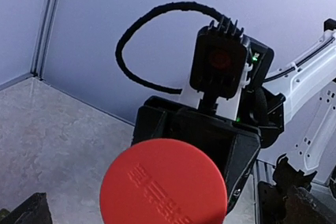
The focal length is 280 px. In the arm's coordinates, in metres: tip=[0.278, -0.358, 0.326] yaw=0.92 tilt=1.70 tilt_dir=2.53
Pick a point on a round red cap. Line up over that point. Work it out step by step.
Round red cap: at (164, 197)
Where the gripper would land: (162, 221)
Gap right in the picture ≈ -0.001 m
Gap up in the picture ≈ 0.007 m
Picture right, in the arm's axes = (cos(yaw), sin(yaw)) = (cos(0.92), sin(0.92)) = (0.606, 0.796)
Picture up, in the arm's axes = (-sin(yaw), cos(yaw)) = (-0.796, 0.606)
Move = gap right · picture right + gap up · picture up = -0.001 · (0.606, 0.796) + 0.007 · (-0.796, 0.606) = (-0.006, 0.003) m
New position = tip + move = (0.278, -0.358) + (-0.006, 0.003) = (0.272, -0.355) m
Length of the move = √((-0.006)² + 0.003²) = 0.007 m
Lined up already (within 0.02 m)? 0.007 < 0.02, so yes
